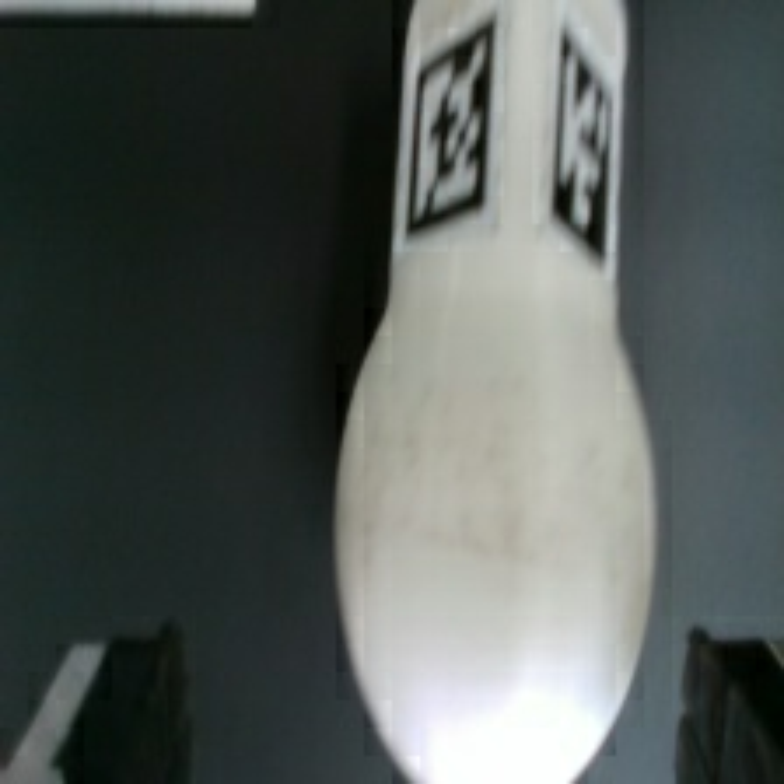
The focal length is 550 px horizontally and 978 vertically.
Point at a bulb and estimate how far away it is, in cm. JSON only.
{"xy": [495, 516], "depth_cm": 8.0}
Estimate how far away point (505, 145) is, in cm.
9.5
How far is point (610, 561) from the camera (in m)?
0.084
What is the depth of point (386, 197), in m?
0.140
